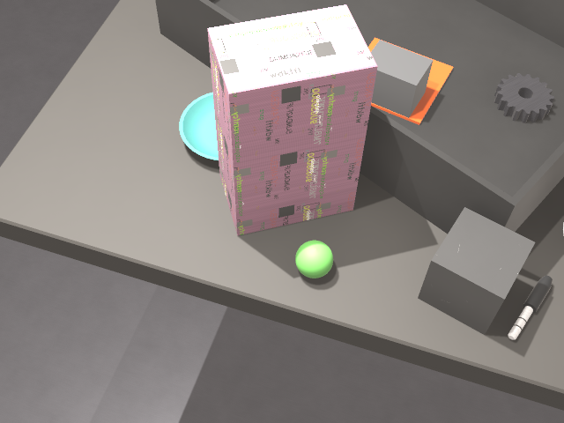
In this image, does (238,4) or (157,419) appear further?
(157,419)

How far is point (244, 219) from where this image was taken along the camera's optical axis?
555 mm

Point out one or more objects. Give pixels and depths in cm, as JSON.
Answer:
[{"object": "plug", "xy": [531, 305], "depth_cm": 52.9}, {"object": "box", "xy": [291, 115], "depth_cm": 47.2}]

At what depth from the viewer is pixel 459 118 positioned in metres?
0.644

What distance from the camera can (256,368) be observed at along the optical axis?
1.476m

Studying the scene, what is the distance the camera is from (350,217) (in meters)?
0.584

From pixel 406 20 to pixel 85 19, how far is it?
61.88 inches

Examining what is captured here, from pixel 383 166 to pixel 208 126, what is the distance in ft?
0.524

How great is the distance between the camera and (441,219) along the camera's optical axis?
1.871ft

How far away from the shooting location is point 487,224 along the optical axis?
516 millimetres

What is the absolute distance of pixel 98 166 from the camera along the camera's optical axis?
609 millimetres

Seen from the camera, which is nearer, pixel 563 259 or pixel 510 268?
pixel 510 268

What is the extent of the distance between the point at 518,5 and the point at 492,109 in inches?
5.12

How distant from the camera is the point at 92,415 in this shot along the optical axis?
1.414 meters

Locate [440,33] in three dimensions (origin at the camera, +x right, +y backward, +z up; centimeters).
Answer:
(15.5, -70.9, 17.5)

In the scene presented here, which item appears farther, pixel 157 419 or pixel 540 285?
pixel 157 419

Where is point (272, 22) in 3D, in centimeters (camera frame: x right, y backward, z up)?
(-0.6, -47.9, 12.5)

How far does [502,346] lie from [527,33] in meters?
0.342
